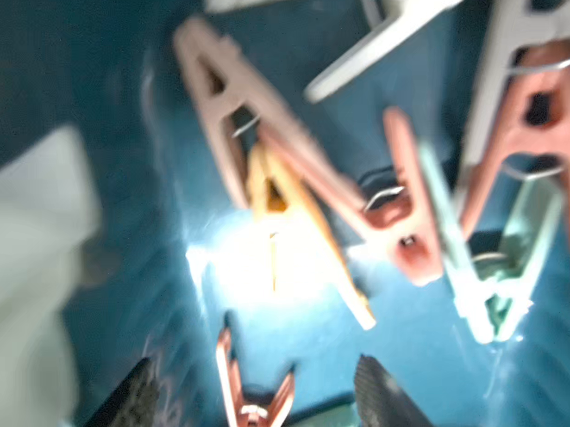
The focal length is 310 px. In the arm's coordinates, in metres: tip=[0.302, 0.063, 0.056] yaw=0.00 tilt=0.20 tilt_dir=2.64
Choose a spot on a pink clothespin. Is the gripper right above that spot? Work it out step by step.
Pink clothespin: pixel (254, 412)
Spot straight below the gripper: (267, 288)
Gap right in the image ~ -0.005 m
Gap up in the image ~ -0.069 m
Image right, in the arm's axes = (cos(yaw), sin(yaw)) = (cos(0.00), sin(0.00)) = (1.000, 0.000)
Image up, in the arm's axes = (-sin(yaw), cos(yaw)) = (0.000, 1.000)
Move = gap right * image right + gap up * image up = -0.005 * (1.000, 0.000) + (-0.069) * (0.000, 1.000) = (-0.005, -0.069) m
Target = tip + move = (0.302, 0.063) + (-0.005, -0.069) = (0.297, -0.006) m
Distance to move = sqrt((-0.005)**2 + (-0.069)**2) = 0.069 m
Lined up (within 0.02 m)? 0.069 >= 0.02, so no
